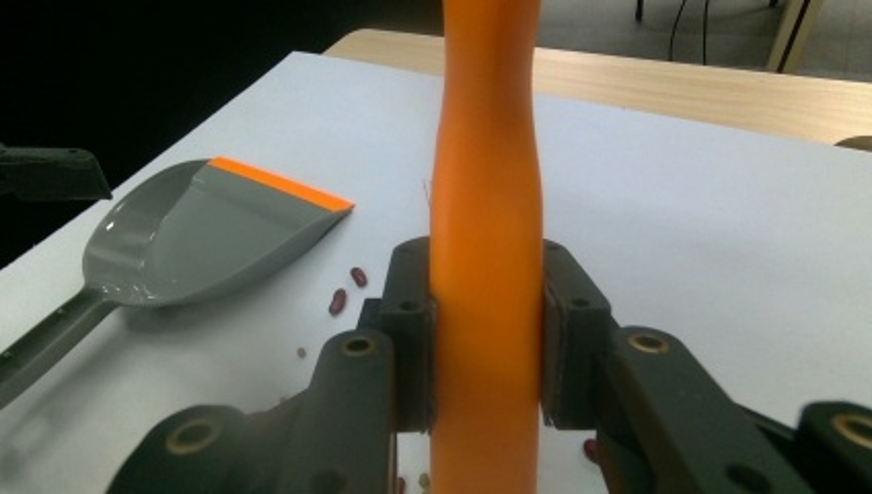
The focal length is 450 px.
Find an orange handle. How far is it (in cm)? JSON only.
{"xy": [486, 213], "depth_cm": 8.1}
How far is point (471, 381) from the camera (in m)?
0.08
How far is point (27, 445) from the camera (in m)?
0.27
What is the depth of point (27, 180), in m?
0.20
